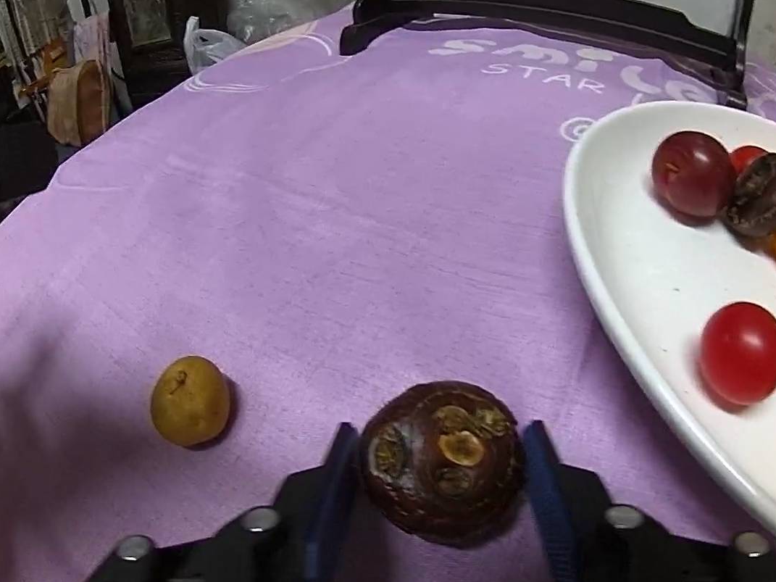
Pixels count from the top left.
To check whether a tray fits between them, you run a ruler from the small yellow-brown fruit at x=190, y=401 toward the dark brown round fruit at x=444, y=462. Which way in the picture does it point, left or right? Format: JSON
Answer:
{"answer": "right"}
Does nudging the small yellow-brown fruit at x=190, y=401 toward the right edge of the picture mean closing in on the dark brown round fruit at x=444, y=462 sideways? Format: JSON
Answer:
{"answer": "yes"}
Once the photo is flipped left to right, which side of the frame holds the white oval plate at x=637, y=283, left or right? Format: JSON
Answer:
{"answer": "left"}
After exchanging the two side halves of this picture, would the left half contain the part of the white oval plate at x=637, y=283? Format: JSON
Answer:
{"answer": "yes"}
